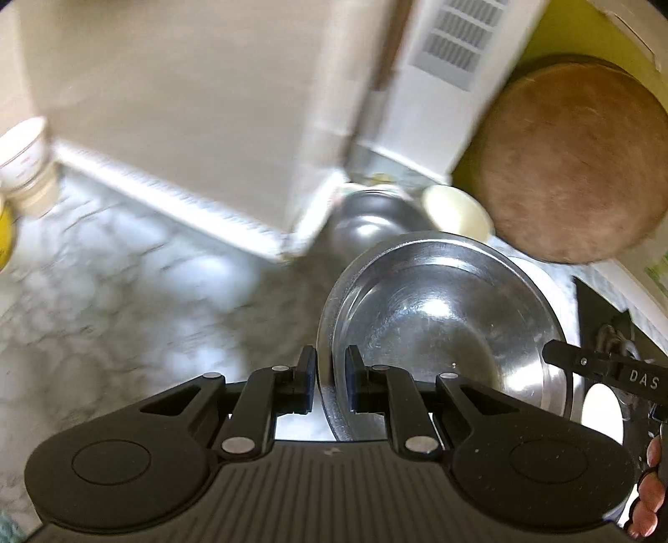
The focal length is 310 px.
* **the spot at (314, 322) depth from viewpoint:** 333 millimeters
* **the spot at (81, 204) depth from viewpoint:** 333 millimeters
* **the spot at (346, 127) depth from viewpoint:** 303 millimeters
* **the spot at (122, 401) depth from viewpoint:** 238 millimeters
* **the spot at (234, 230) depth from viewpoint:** 300 millimeters
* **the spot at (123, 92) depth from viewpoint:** 209 millimeters
